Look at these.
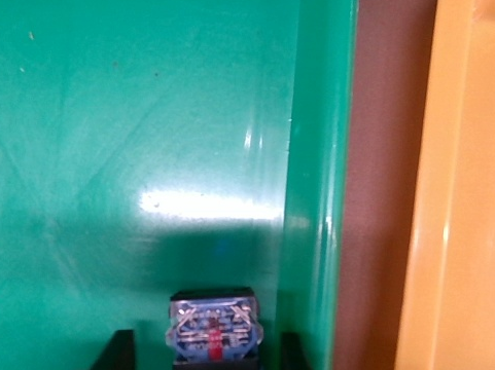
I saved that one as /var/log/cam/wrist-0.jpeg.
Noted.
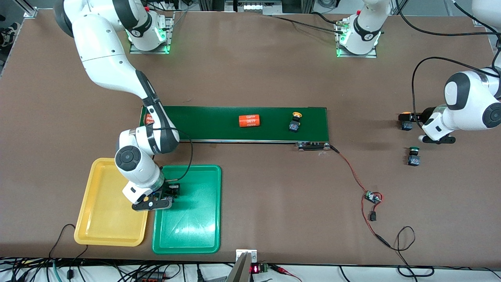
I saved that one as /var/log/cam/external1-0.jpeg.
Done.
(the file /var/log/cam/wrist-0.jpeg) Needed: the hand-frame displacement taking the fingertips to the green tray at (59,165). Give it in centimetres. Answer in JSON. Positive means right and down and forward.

{"right_cm": -7.0, "down_cm": -7.7, "forward_cm": 2.7}

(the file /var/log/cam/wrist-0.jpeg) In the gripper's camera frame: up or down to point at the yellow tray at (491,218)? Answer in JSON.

{"value": "up"}

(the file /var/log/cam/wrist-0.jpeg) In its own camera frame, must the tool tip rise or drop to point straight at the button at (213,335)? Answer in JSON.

{"value": "up"}

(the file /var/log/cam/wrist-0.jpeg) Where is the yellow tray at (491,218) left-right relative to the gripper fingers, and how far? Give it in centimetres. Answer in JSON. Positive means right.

{"right_cm": 12.8}

